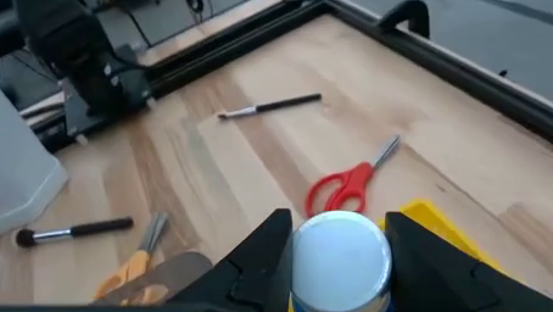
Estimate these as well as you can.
| est. distance point [100, 157] to the small blue bottle near [338, 269] | 51.2 cm |
| distance from point [139, 188] to point [420, 106] | 33.5 cm |
| depth at the small blue bottle near [338, 269] | 9.3 cm |
| measured depth of point [139, 188] | 47.2 cm |
